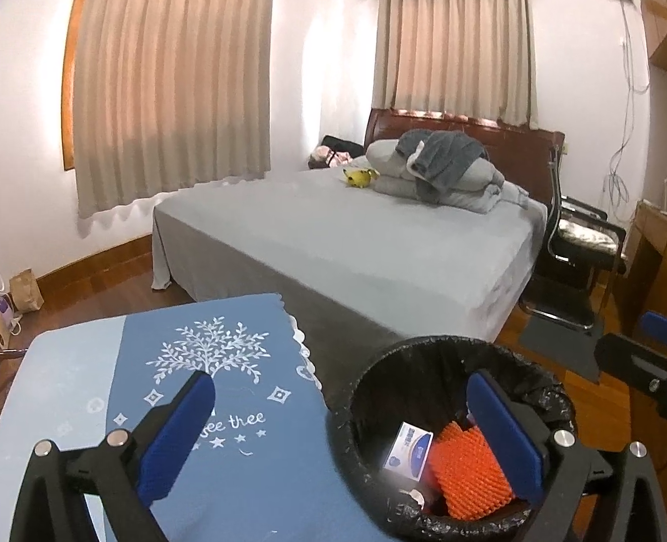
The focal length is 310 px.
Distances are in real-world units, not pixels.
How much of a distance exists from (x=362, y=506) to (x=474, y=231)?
45.06 inches

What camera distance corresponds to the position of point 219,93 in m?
1.972

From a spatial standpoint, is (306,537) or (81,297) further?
(81,297)

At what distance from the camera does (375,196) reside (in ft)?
5.579

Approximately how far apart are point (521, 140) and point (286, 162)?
81.66 inches

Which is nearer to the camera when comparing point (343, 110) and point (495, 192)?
point (495, 192)

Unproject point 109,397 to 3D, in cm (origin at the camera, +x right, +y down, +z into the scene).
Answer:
(-33.4, 18.0, 34.1)

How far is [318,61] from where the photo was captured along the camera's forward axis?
2.619 metres

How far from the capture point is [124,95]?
1435 millimetres

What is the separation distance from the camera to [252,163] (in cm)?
244.6

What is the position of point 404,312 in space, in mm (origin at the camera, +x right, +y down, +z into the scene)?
(158, 91, 673)

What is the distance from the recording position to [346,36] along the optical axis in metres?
2.604

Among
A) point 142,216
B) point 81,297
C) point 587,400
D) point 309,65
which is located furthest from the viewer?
point 309,65

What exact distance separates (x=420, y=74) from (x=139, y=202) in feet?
8.072

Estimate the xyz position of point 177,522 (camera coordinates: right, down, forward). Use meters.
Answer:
(-0.164, 0.252, 0.206)

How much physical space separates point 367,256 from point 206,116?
1880 millimetres

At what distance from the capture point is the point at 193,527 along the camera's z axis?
205 mm

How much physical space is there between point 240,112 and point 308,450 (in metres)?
2.483

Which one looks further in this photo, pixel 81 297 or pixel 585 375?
pixel 81 297

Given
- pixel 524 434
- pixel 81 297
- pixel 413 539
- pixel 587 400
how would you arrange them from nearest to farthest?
1. pixel 524 434
2. pixel 413 539
3. pixel 587 400
4. pixel 81 297

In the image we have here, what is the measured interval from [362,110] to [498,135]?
1410 mm

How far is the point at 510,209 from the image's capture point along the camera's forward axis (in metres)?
1.582

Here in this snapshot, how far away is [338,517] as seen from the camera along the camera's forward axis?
0.235 m
